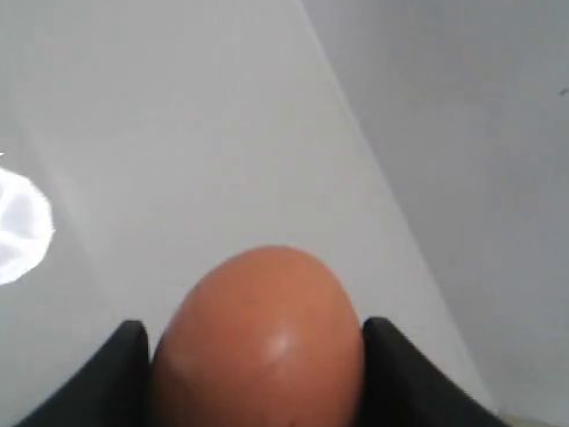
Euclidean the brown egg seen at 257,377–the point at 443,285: 82.0cm
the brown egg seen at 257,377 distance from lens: 9.1cm
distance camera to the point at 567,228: 65.3cm
